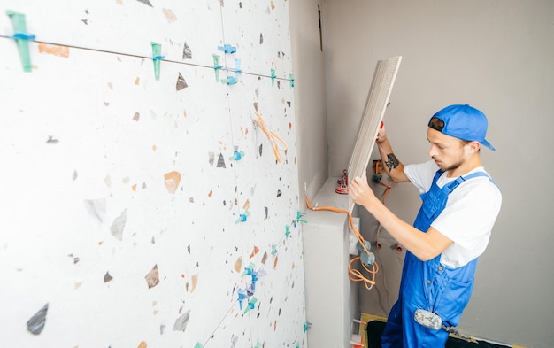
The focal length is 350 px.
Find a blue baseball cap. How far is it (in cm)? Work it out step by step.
Position in the image: (465, 123)
Opposite edges: (439, 111), (494, 148)
Size in the image = sqrt((494 - 439)^2 + (148 - 111)^2) = 66 px
Actual size: about 26.5 cm
Depth = focal length * actual size / size in the image = 350 * 26.5 / 66 = 140.5 cm
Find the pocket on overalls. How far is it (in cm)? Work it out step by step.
Position in the image: (452, 300)
Opposite edges: (444, 324), (460, 282)
Size in the image = sqrt((460 - 444)^2 + (324 - 282)^2) = 45 px
Actual size: about 19.7 cm
Depth = focal length * actual size / size in the image = 350 * 19.7 / 45 = 153.2 cm
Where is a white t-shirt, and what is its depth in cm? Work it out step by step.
Position in the image: (461, 212)
Opposite edges: (432, 160), (480, 253)
Size in the image = sqrt((480 - 432)^2 + (253 - 160)^2) = 105 px
Actual size: about 40.4 cm
Depth = focal length * actual size / size in the image = 350 * 40.4 / 105 = 134.7 cm
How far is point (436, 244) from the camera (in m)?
1.316
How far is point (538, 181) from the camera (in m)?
1.881
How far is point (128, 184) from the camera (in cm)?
65.9
